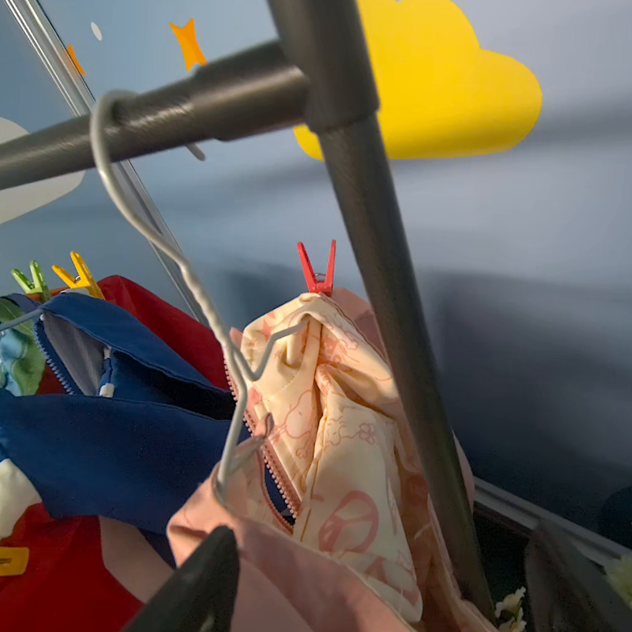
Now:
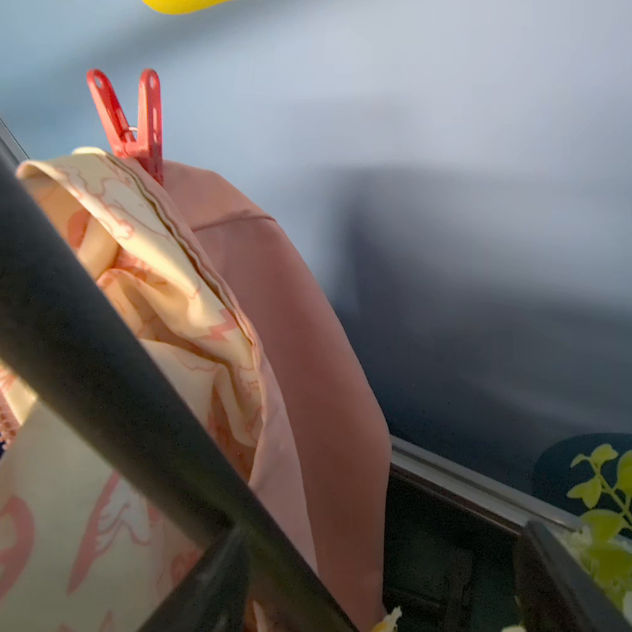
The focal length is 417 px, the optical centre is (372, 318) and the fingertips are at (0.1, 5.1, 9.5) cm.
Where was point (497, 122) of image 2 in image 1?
[569, 253]
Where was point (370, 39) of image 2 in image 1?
[475, 197]
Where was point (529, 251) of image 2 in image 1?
[592, 338]
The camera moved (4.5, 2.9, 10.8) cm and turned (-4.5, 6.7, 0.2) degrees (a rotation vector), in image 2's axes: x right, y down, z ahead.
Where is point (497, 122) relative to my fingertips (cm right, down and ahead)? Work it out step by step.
Match in image 1: (569, 253)
Lens distortion: small
Without the rotation = (569, 253) rotated by (4.5, -6.7, -0.2) degrees = (514, 222)
Parallax in y = 222 - 122 = 100 px
Pixels from centre = 222 - 318 = -96 px
Depth = (focal length * move down - pixels from centre * move ahead) / parallax = (417 * 2.9 - (-96) * 10.8) / 100 = (1209.3 - (-1036.8)) / 100 = 2246.1 / 100 = 22.5 cm
Right of the camera ≈ 6.7 cm
Down from the camera ≈ -9.8 cm
Offset = (right, down, depth) - fingertips = (6.7, -9.8, 22.5) - (0.1, 5.1, 9.5) = (6.6, -14.9, 13.0) cm
Between the fingers? no
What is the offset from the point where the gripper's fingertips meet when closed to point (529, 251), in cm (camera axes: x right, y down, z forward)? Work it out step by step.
Match in image 1: (592, 338)
Lens distortion: small, but non-square pixels can throw off triangulation
Estimated depth ≈ 27.7 cm
Right of the camera ≈ 10.4 cm
Down from the camera ≈ -4.1 cm
Offset = (right, down, depth) - fingertips = (10.4, -4.1, 27.7) - (0.1, 5.1, 9.5) = (10.3, -9.2, 18.2) cm
Between the fingers? no
